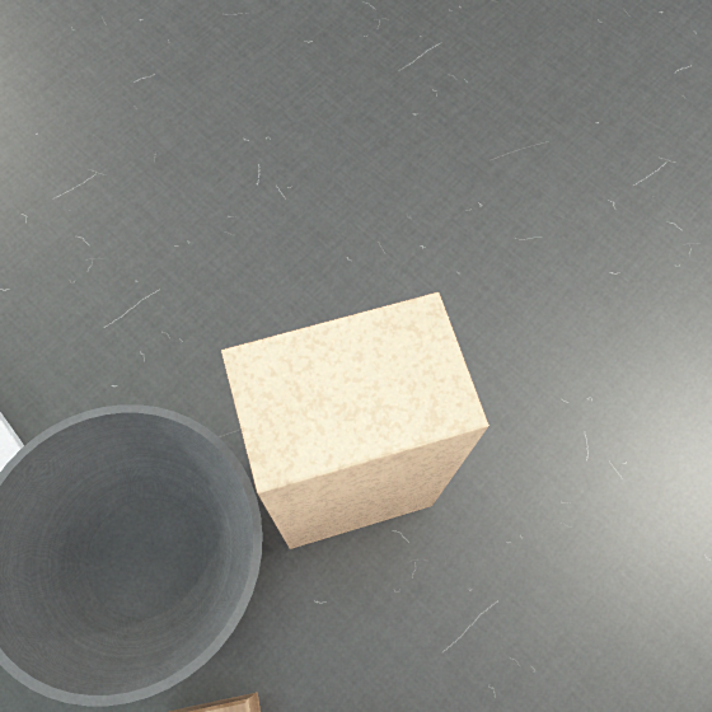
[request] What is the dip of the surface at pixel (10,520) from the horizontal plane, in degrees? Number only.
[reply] 66
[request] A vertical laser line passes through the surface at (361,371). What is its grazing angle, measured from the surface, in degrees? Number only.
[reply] 90
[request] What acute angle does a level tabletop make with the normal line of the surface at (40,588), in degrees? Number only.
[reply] 37
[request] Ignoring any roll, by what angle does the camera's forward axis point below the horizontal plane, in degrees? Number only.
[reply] 69
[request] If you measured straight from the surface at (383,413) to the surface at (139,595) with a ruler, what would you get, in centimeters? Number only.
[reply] 19
